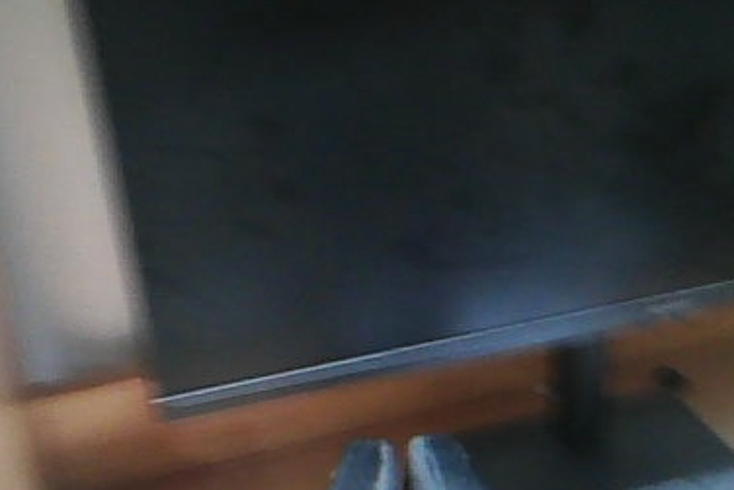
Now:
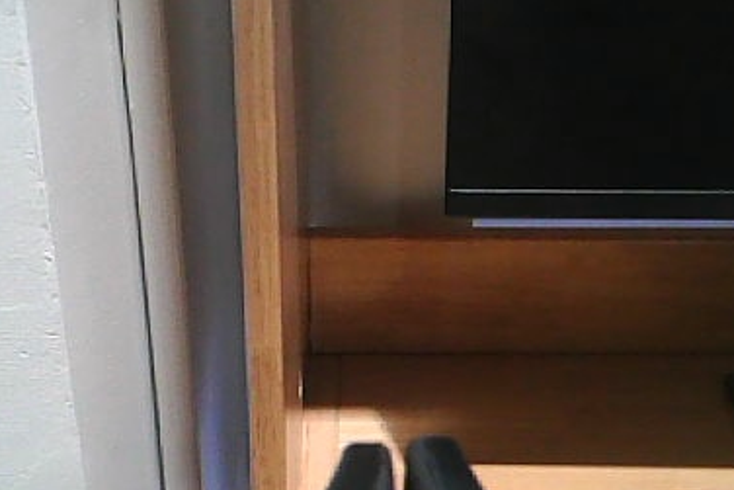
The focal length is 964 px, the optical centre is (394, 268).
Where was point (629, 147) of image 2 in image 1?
[311, 330]
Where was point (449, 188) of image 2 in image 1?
[152, 399]
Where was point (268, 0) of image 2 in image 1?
out of view
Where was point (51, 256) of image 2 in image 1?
out of view
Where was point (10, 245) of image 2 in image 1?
out of view
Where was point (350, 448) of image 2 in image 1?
on the gripper
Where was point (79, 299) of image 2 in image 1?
out of view
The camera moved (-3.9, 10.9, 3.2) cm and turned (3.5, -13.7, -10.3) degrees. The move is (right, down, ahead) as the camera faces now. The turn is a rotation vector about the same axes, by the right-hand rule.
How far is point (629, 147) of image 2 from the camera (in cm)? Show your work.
In image 1: (311, 330)
Lens distortion: small
With the camera's turn undone = (311, 330) rotated by (-3.5, 13.7, 10.3) degrees = (527, 395)
Shift in y = 395 - 147 = 248 px
Pixels from centre = 395 - 268 = 127 px
Depth = (focal length * move down - pixels from centre * move ahead) / shift = (964 * 10.9 - 127 * 3.2) / 248 = (10507.6 - 406.4) / 248 = 10101.2 / 248 = 40.7 cm
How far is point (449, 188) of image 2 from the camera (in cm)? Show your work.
In image 1: (152, 399)
Lens distortion: small
With the camera's turn undone = (152, 399) rotated by (-3.5, 13.7, 10.3) degrees = (361, 430)
Shift in y = 430 - 188 = 242 px
Pixels from centre = 430 - 268 = 162 px
Depth = (focal length * move down - pixels from centre * move ahead) / shift = (964 * 10.9 - 162 * 3.2) / 242 = (10507.6 - 518.4) / 242 = 9989.2 / 242 = 41.3 cm
